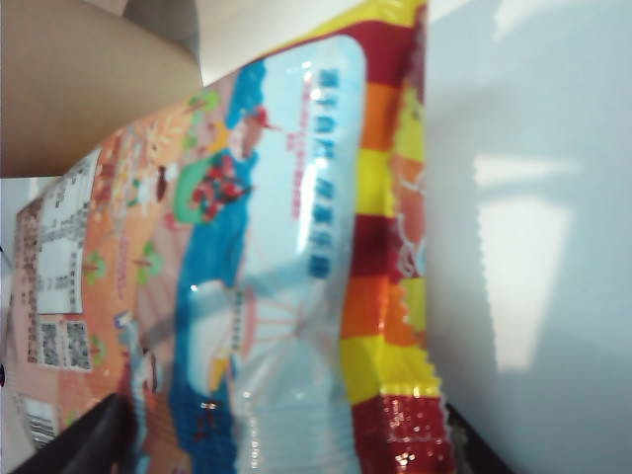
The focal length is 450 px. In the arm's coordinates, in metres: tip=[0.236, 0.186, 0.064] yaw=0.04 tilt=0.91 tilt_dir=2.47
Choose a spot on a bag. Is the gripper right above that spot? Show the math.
Bag: pixel (296, 247)
Spot straight below the gripper: (279, 410)
Offset right in the picture ≈ 0.020 m
Offset up in the picture ≈ 0.036 m
Picture right, in the arm's axes = (cos(yaw), sin(yaw)) = (cos(0.04), sin(0.04)) = (0.999, 0.040)
Picture up, in the arm's axes = (-sin(yaw), cos(yaw)) = (-0.040, 0.999)
Move = offset right × picture right + offset up × picture up = 0.020 × (0.999, 0.040) + 0.036 × (-0.040, 0.999) = (0.019, 0.037) m
New position = tip + move = (0.236, 0.186) + (0.019, 0.037) = (0.255, 0.223) m
Distance to move = √(0.019² + 0.037²) = 0.042 m
Lined up (within 0.02 m)? 0.042 ≥ 0.02, so no
